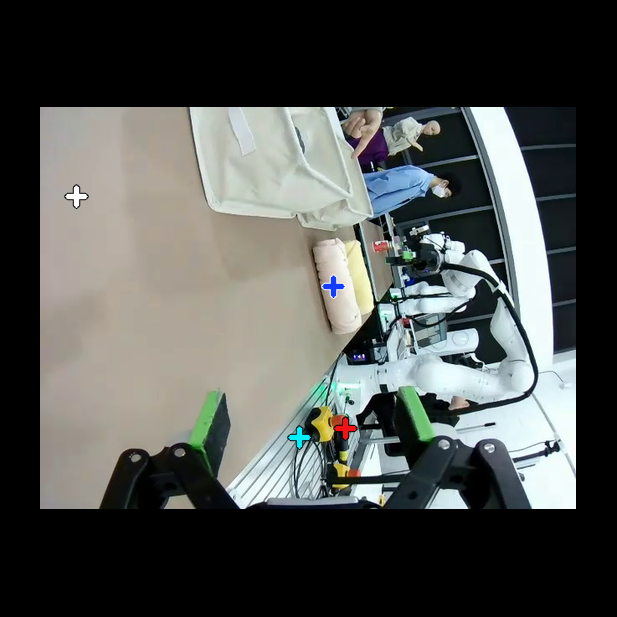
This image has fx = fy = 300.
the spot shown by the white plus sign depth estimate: 0.19 metres.
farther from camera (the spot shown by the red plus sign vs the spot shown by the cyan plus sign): The spot shown by the red plus sign.
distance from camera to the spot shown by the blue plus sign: 0.66 metres.
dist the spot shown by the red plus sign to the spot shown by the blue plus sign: 0.54 metres.
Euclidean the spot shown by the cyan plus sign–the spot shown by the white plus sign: 0.75 metres.
